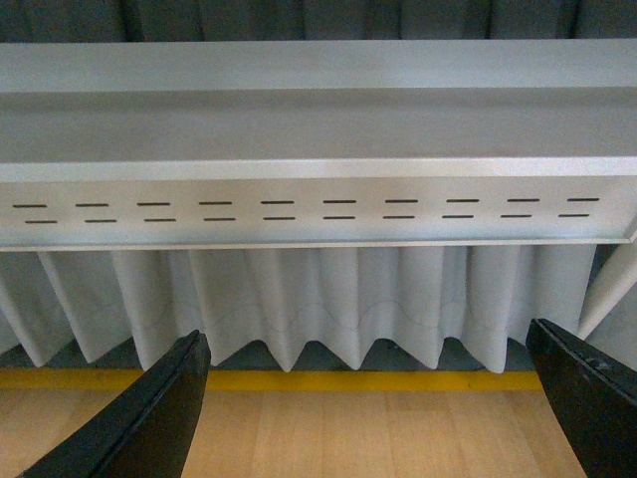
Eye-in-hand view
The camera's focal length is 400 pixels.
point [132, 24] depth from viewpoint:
517 mm
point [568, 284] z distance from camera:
647 mm
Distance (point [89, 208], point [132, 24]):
270 mm
